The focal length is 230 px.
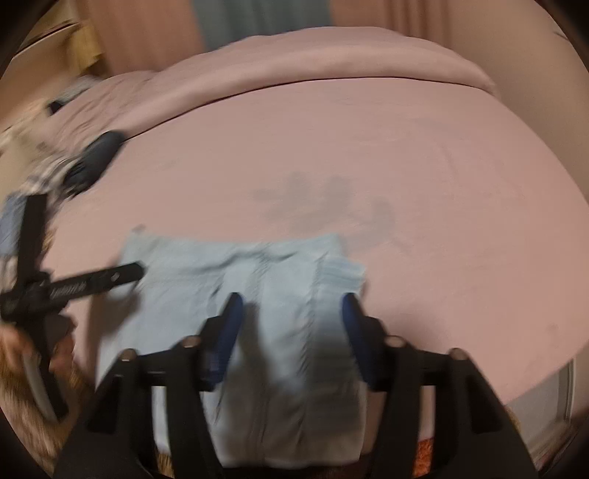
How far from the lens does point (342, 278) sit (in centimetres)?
15.5

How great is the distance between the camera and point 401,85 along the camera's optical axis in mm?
383

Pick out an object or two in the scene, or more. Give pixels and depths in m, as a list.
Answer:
- pants (258, 313): 0.154 m

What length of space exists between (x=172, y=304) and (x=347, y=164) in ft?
0.792

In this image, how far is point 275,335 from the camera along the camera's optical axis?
0.472 feet

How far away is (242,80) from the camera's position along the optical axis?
46.9cm

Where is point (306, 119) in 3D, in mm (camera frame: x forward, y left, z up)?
(342, -19, 208)

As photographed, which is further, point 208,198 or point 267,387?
point 208,198

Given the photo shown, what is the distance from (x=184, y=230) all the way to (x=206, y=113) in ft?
1.312

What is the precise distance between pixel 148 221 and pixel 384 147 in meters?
0.343

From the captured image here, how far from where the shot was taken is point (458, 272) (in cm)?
15.4

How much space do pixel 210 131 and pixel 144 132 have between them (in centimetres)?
39.4

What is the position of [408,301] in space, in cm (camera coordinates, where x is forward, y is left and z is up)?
(15.2, -8.5, -4.4)

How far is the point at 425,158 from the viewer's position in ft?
0.773

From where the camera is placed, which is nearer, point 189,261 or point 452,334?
point 452,334

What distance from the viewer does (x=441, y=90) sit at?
0.354m

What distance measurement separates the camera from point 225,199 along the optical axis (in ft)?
0.874

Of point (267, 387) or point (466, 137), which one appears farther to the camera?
point (466, 137)
